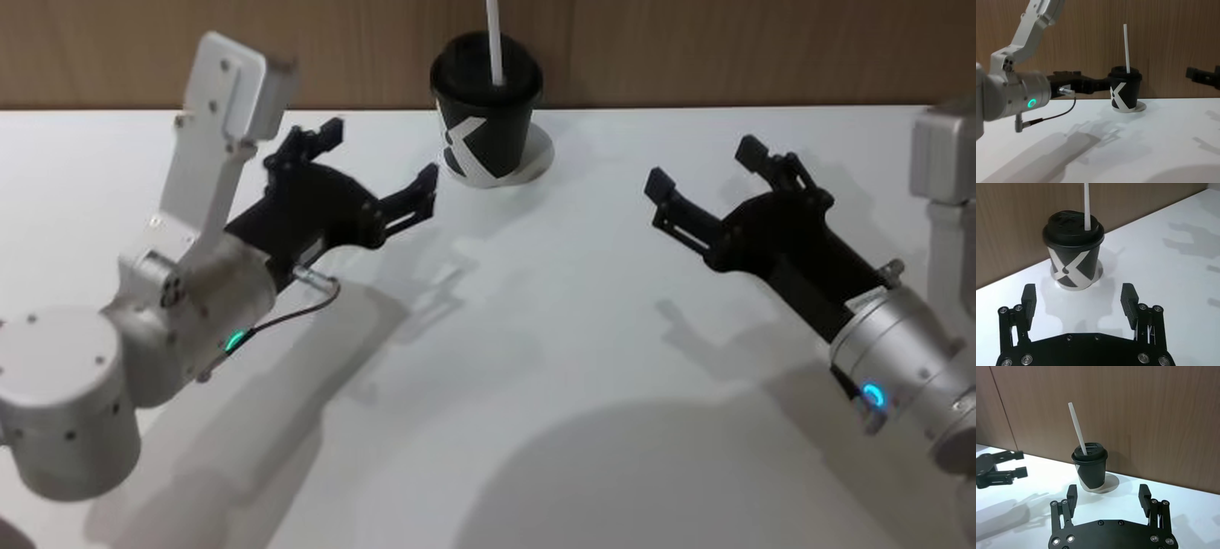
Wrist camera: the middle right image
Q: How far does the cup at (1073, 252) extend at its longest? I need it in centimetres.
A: 12 cm.
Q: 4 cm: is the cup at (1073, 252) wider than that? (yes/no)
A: Yes.
